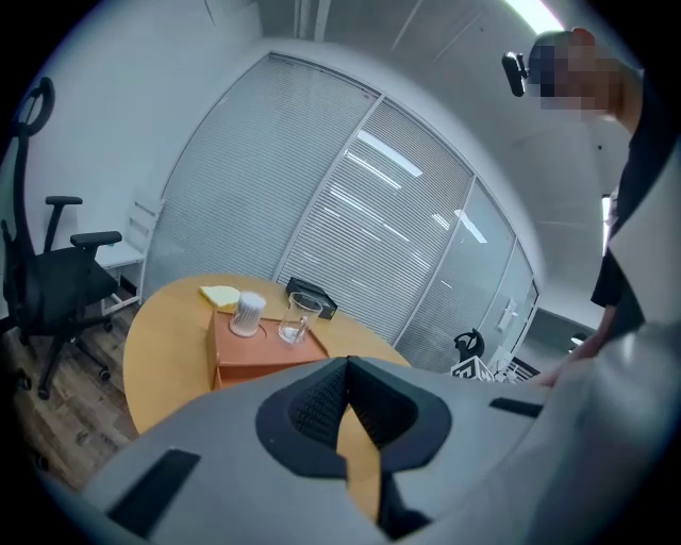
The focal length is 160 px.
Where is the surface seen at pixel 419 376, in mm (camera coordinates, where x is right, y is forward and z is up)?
(42, 74, -56)

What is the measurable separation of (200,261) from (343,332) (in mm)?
1041

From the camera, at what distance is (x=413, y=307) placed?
123.7cm

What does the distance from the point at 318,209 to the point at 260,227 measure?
388mm

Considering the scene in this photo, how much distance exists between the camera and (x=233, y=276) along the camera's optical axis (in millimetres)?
657

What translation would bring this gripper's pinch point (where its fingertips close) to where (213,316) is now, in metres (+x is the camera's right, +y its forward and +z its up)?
(-0.267, 0.157, -0.033)

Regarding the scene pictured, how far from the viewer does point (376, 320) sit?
1.194m

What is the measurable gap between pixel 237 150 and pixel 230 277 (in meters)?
0.869

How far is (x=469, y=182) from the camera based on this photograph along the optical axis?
114.0 cm

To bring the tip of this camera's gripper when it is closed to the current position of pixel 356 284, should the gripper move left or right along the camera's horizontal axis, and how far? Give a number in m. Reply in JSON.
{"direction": "right", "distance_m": 0.094}

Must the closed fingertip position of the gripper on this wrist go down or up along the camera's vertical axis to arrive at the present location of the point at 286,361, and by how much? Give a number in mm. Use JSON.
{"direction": "down", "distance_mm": 115}

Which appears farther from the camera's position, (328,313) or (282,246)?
(282,246)

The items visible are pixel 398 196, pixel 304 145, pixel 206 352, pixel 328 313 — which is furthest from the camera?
pixel 398 196

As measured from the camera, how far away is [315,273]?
1.044 m

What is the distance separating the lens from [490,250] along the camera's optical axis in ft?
4.347

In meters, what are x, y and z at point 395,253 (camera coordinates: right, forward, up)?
(0.381, 1.121, 0.143)

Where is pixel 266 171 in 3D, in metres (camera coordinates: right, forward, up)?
(-0.482, 0.868, 0.650)

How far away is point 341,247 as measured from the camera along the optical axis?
104.4cm

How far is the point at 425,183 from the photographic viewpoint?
3.500 ft

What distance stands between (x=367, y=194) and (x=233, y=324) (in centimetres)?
104.6

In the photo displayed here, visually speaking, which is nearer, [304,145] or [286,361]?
[286,361]

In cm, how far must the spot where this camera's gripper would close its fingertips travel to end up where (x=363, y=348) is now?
59.9

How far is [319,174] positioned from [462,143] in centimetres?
141.8

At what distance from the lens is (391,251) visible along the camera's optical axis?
1112 millimetres

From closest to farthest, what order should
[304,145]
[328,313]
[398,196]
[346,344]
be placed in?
1. [346,344]
2. [328,313]
3. [304,145]
4. [398,196]

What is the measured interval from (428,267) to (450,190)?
0.702 meters
